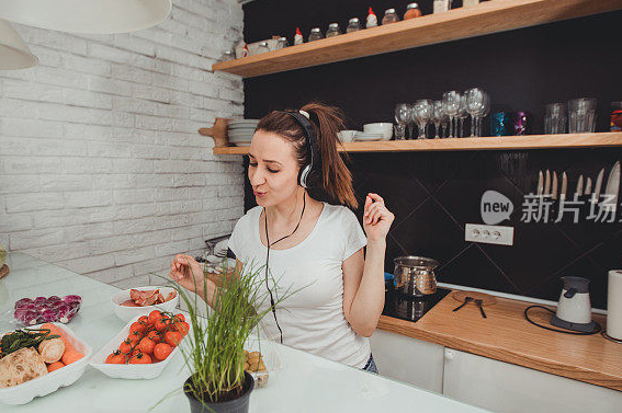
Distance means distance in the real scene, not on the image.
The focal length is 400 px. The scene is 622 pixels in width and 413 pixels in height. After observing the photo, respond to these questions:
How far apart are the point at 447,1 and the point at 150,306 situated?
5.96 ft

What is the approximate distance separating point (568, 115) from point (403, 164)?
33.0 inches

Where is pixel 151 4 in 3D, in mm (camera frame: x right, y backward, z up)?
(-362, -880, 457)

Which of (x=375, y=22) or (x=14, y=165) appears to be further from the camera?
(x=375, y=22)

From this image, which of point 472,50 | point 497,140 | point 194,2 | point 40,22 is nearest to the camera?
point 40,22

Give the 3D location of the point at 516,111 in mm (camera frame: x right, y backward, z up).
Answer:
(990, -2010, 464)

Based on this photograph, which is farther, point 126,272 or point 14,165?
point 126,272

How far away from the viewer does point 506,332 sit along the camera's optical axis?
1.69m

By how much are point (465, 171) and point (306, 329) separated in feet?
4.14

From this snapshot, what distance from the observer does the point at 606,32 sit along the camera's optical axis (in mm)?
1807

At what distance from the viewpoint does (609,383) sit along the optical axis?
4.54ft

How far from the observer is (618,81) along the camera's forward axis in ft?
5.91

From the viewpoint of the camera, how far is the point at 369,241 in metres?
1.28

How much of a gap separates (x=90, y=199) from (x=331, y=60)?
1653 millimetres

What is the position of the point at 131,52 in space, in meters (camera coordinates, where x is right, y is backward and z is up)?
(-1.05, -2.26, 0.90)

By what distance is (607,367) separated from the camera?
1.41 metres

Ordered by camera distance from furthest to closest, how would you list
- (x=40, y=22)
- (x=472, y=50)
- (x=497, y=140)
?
(x=472, y=50)
(x=497, y=140)
(x=40, y=22)

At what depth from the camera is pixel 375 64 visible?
2436 mm

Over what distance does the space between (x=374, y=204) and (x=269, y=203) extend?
1.35 ft

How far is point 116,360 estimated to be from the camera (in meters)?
0.77

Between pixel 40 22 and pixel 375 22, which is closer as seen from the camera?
pixel 40 22

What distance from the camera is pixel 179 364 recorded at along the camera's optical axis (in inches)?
32.9

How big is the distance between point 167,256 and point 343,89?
1583mm
